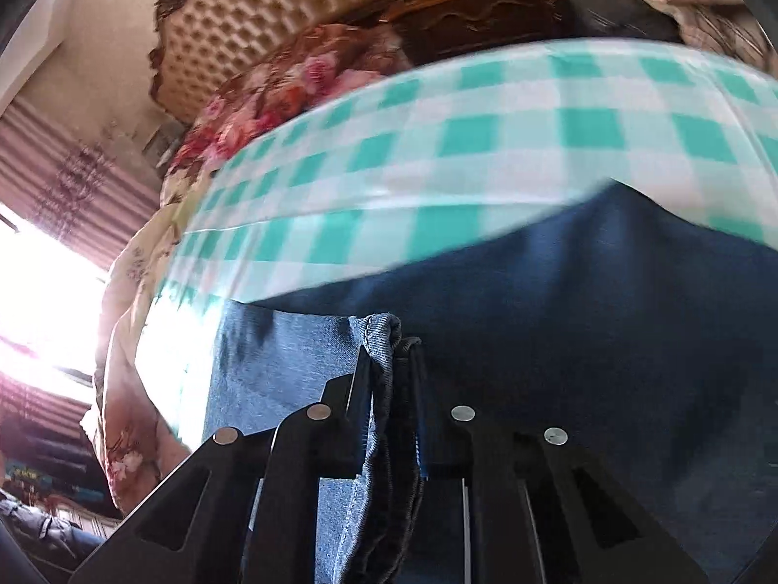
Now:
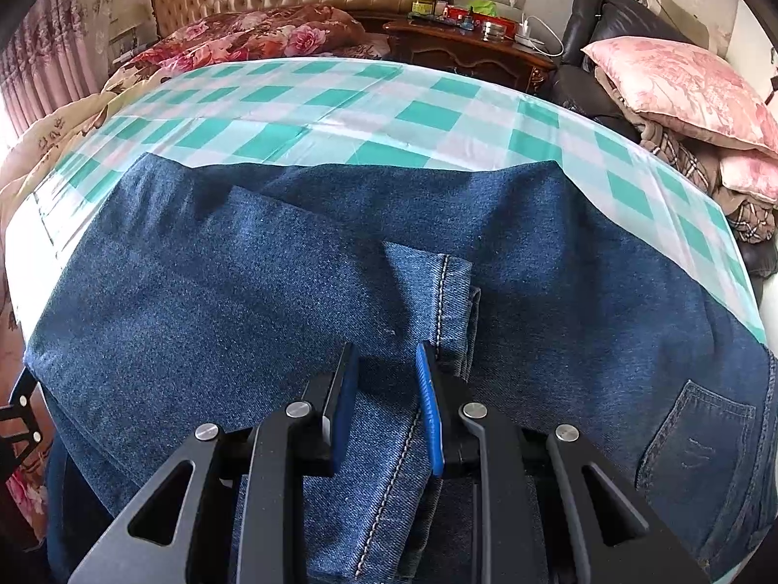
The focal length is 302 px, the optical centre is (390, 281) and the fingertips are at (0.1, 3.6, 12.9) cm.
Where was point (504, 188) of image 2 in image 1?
[566, 240]
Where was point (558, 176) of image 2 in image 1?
[622, 202]
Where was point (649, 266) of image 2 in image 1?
[740, 266]
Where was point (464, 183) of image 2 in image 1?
[524, 246]
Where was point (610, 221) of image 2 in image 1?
[691, 223]
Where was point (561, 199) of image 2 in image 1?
[632, 226]
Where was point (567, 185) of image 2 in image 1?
[635, 204]
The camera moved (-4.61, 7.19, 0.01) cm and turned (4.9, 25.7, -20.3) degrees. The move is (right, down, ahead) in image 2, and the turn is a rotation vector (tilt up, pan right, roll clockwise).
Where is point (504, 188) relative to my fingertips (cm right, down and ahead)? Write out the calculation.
Match in image 1: (566, 240)
Lens distortion: too large to triangulate
Depth by eye ≈ 16.6 cm
Right of the camera ≈ 6.9 cm
Down from the camera ≈ -5.5 cm
Offset = (right, down, depth) - fingertips = (6.9, -5.5, 16.6) - (0.1, 3.6, 12.9) = (6.8, -9.1, 3.7) cm
Would closing now pinch that exact spot? no
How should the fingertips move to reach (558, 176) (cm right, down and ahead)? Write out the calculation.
Match in image 1: (622, 202)
Lens distortion: too large to triangulate
Depth by eye ≈ 16.7 cm
Right of the camera ≈ 11.1 cm
Down from the camera ≈ -6.9 cm
Offset = (right, down, depth) - fingertips = (11.1, -6.9, 16.7) - (0.1, 3.6, 12.9) = (11.0, -10.5, 3.8) cm
Would closing now pinch that exact spot? no
